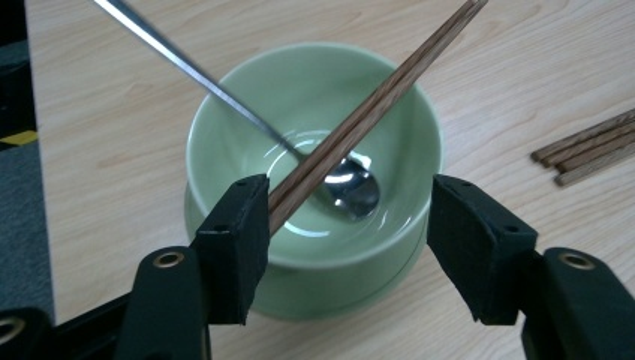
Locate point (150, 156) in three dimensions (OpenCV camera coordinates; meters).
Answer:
(-0.118, -0.016, 0.230)

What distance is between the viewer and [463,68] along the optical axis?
0.860ft

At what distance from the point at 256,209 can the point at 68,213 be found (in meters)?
0.194

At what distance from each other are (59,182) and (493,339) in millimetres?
291

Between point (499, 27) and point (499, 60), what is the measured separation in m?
0.040

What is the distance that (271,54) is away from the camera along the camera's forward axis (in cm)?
17.6

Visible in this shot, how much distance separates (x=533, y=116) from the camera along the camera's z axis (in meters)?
0.241

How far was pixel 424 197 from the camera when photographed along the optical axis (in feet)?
0.471

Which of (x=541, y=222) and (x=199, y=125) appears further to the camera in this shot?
(x=541, y=222)

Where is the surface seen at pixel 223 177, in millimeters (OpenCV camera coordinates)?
(-51, -1, 177)

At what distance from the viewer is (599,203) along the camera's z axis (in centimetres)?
21.1

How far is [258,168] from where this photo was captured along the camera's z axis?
0.206m

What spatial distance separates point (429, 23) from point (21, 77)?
52.39 inches

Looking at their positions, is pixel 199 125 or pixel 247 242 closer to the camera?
pixel 247 242

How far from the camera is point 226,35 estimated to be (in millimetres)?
281

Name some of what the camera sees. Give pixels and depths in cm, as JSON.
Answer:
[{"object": "pale green bowl", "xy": [220, 141], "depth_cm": 17.6}, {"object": "metal spoon", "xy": [352, 186], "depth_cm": 18.6}]

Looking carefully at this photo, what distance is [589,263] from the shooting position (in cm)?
6.4

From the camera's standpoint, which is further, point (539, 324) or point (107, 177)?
point (107, 177)
